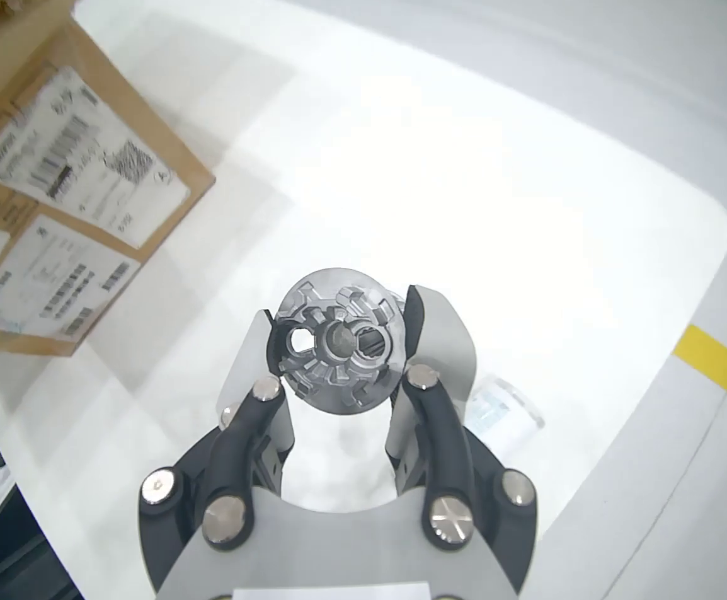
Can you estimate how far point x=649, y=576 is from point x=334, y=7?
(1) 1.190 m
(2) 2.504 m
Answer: 1
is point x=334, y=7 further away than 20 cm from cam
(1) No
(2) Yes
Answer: 2
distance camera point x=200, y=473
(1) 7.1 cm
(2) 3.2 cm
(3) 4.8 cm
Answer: 1
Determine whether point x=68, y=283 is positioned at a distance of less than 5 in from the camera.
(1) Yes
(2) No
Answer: 2
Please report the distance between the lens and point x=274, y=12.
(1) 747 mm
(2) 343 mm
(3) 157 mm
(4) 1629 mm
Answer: 2
